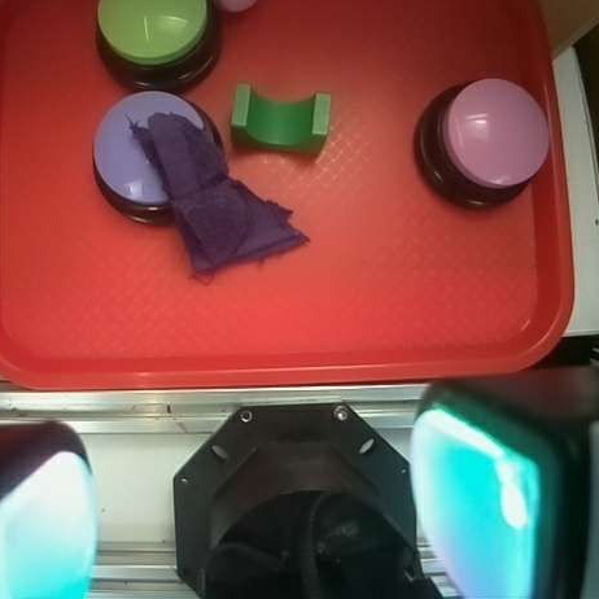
Counting objects from the left edge of the photo, would the pink button at (495, 131) be counted before the green block at (285, 126)?
no

If this image were projected onto a see-through screen, is the green button at (151, 16) on the right or left for viewers on the projector's side?
left

Of the green button at (151, 16) or the pink button at (495, 131), which one would someone be wrong to call the one on the left in this photo?
the pink button

